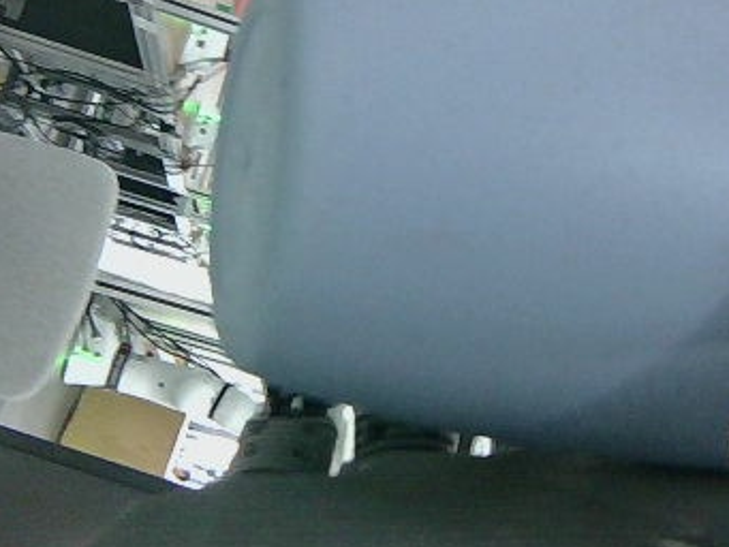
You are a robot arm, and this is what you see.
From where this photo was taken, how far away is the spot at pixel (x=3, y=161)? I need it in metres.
1.736
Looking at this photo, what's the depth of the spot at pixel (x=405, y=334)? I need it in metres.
0.112
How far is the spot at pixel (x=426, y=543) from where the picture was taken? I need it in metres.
0.102
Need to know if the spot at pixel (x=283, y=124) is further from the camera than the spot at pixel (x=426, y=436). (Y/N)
N
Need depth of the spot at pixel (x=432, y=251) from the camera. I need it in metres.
0.107
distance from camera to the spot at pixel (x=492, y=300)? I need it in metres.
0.107
